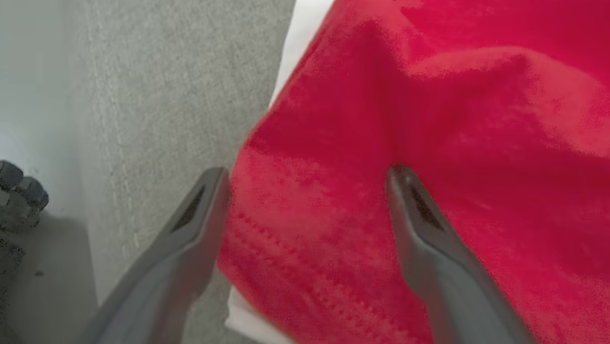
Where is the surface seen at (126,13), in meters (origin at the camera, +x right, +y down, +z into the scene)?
(-0.071, -0.064, 0.158)

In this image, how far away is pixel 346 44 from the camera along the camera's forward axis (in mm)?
96

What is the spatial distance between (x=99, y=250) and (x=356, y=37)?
10.6cm

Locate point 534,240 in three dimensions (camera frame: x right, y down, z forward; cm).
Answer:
(5.7, 1.7, 9.5)

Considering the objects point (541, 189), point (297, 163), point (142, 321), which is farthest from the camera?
point (297, 163)

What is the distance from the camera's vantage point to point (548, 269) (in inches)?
3.68

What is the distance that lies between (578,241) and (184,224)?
92 mm

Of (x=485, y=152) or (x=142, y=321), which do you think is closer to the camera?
(x=142, y=321)

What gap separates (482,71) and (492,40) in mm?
25

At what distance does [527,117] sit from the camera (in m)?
0.086

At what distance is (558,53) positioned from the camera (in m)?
0.100

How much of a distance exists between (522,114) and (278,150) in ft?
0.212

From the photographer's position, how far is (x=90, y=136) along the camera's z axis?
0.479 feet

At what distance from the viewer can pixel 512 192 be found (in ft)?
0.311

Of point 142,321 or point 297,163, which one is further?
point 297,163

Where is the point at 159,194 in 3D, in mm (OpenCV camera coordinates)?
(-48, 7, 132)

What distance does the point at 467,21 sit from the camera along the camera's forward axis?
4.24 inches

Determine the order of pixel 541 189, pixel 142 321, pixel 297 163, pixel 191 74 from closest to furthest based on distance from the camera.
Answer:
pixel 142 321, pixel 541 189, pixel 297 163, pixel 191 74

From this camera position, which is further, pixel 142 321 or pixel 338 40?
pixel 338 40

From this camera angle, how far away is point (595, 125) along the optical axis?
0.087 metres

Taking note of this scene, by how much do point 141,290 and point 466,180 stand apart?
7.8 centimetres

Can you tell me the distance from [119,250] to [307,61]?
8.6 cm

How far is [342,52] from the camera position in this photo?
97 millimetres
